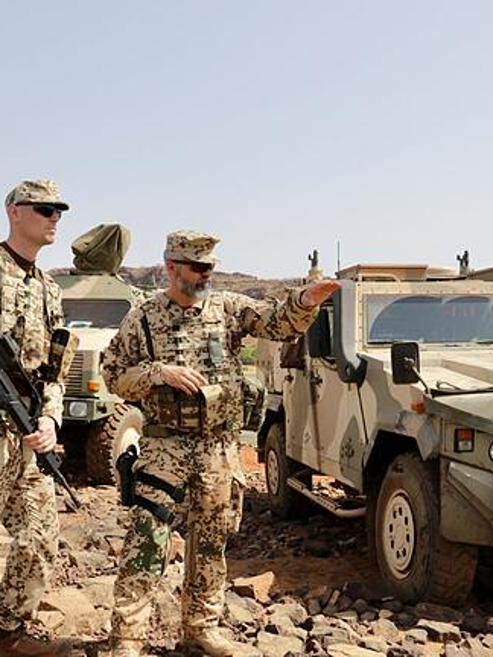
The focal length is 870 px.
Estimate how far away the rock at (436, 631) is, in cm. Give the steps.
Opposite edges: (415, 626), (462, 636)
Real size ≈ 22.8 cm
Apparent size = √((462 − 415)² + (636 − 626)²) = 48 px
Depth = focal length × real size ÷ apparent size = 870 × 22.8 ÷ 48 = 413.2 cm
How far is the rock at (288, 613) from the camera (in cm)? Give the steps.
Opposite edges: (268, 608), (308, 617)
Real size ≈ 20.8 cm
Apparent size = √((308 − 268)² + (617 − 608)²) = 41 px
Depth = focal length × real size ÷ apparent size = 870 × 20.8 ÷ 41 = 441.4 cm
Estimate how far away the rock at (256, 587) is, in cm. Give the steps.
Opposite edges: (231, 587), (276, 577)
Real size ≈ 26.1 cm
Apparent size = √((276 − 231)² + (587 − 577)²) = 46 px
Depth = focal length × real size ÷ apparent size = 870 × 26.1 ÷ 46 = 493.6 cm
